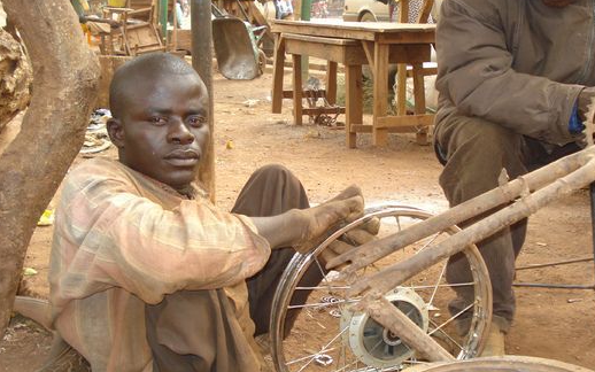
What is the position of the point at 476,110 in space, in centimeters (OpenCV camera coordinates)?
(65, -27, 283)

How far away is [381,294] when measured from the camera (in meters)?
1.83

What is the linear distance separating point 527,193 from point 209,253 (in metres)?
0.78

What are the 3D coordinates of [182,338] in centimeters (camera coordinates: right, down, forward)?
(-29, 38, 193)

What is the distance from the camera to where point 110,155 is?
22.0 ft

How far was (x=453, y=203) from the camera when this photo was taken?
2.94 metres

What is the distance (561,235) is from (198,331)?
3.11 metres

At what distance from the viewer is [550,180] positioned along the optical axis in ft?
6.48

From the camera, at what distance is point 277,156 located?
22.2 feet

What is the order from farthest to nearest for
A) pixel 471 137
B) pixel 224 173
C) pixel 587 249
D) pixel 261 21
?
pixel 261 21
pixel 224 173
pixel 587 249
pixel 471 137

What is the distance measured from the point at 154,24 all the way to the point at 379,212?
12.9 metres

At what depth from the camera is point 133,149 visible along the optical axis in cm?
206

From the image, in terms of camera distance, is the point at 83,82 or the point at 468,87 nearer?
the point at 83,82

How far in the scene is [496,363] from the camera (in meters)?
1.79

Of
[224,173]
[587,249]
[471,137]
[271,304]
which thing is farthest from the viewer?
[224,173]

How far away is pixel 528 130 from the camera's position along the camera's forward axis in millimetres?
2751

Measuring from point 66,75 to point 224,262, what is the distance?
0.95 m

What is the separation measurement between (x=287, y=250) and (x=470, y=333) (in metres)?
0.70

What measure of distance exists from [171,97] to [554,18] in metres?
1.65

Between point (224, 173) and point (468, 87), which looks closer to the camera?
point (468, 87)

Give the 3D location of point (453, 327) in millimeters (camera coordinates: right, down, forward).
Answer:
(624, 569, 3119)

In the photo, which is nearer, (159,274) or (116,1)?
(159,274)

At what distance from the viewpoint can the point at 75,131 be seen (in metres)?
2.48
